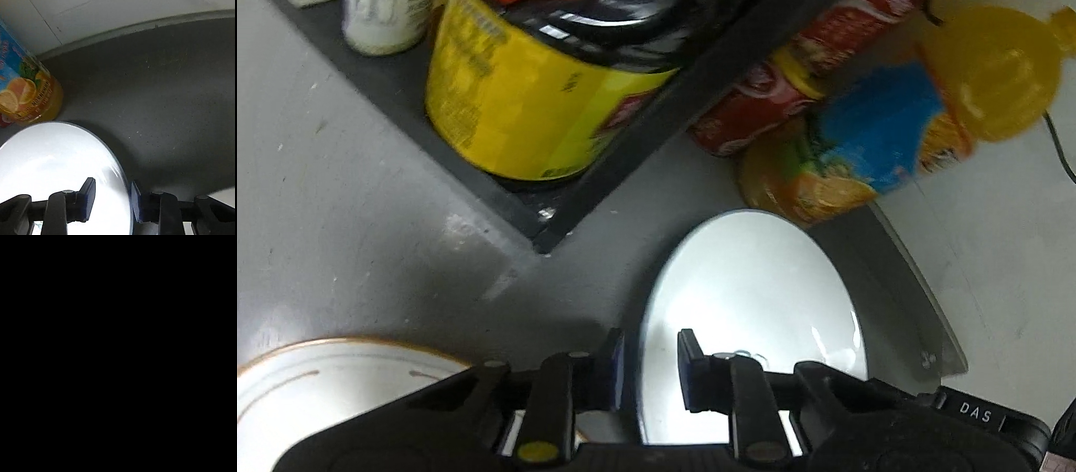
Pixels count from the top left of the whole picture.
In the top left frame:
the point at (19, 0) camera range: 18.8cm
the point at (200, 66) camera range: 23.7cm
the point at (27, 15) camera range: 20.9cm
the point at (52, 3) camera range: 20.2cm
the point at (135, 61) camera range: 26.6cm
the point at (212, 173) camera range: 18.1cm
